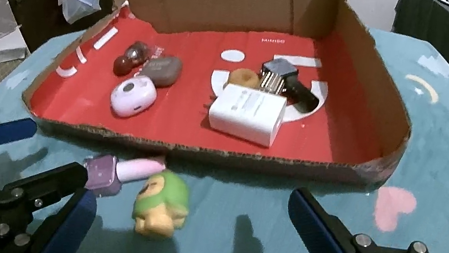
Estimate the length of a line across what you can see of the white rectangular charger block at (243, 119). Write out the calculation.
Physical size ≈ 4.5 cm
Edges: (238, 137), (254, 89)
Size in the image = √((254 − 238)² + (137 − 89)²) = 51 px
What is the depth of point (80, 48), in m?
0.298
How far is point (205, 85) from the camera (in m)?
0.267
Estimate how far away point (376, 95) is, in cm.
15.0
